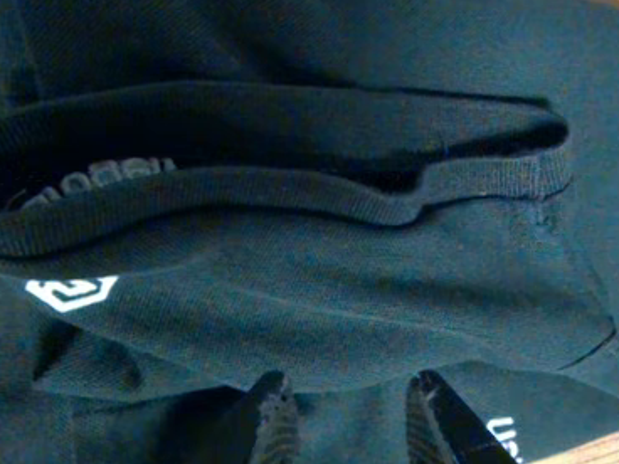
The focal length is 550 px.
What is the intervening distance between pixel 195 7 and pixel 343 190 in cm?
6.0

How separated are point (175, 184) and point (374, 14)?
7.6 cm

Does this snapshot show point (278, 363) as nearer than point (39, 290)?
No

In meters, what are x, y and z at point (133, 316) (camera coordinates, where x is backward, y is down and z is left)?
(-0.140, 0.021, 0.043)

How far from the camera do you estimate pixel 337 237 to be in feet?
0.469

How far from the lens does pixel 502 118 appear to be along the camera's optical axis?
0.163m

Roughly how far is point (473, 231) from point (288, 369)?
66 mm

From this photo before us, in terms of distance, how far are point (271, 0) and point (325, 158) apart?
45mm

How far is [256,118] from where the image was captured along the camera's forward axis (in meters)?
0.144

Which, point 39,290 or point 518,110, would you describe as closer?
point 39,290

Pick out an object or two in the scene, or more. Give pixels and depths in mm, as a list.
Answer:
- collar [246, 179]: 133 mm

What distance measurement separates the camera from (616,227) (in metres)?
0.193

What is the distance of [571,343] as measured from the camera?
0.169 m

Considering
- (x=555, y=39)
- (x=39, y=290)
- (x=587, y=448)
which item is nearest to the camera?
(x=39, y=290)

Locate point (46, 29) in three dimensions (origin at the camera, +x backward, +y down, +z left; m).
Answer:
(-0.129, -0.047, 0.061)

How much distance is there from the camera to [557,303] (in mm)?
170

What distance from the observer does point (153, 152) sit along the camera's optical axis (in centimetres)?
14.1

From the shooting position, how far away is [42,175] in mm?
133
